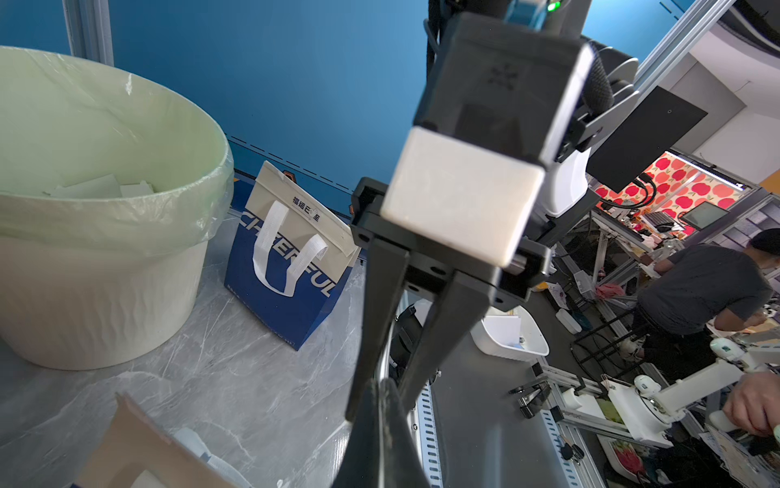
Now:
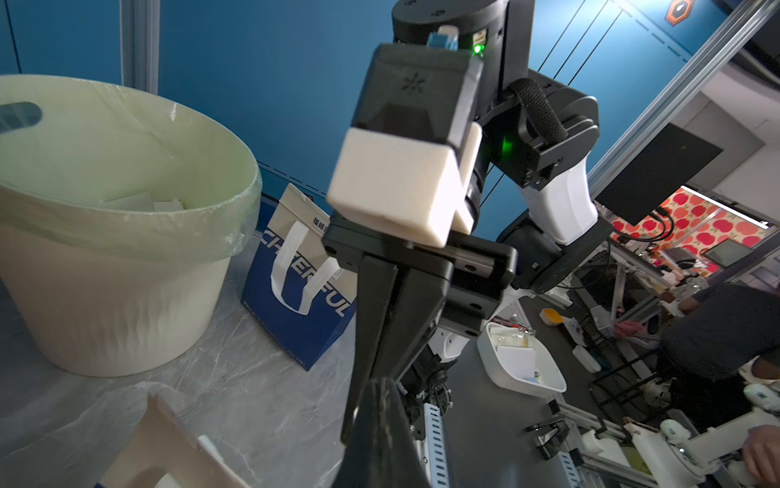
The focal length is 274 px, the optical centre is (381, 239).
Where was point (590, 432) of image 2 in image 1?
[570, 390]
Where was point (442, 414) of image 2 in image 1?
[431, 383]
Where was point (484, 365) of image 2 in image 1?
[471, 334]
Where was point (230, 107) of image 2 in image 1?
[197, 77]
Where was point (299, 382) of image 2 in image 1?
[288, 362]
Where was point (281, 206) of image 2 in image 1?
[258, 186]
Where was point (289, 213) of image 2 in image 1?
[267, 193]
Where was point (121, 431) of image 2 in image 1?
[106, 422]
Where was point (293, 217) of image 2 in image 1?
[272, 197]
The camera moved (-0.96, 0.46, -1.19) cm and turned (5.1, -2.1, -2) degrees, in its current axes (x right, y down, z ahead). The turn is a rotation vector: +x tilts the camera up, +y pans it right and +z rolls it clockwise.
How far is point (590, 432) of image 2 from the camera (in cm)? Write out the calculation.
Same point in image 1: (570, 390)
Lens distortion: small, but non-square pixels can throw off triangulation
Estimated depth ≈ 75.3 cm
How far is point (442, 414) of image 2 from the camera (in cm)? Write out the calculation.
Same point in image 1: (431, 383)
Lens distortion: small, but non-square pixels can throw off triangulation
Estimated depth ≈ 59.1 cm
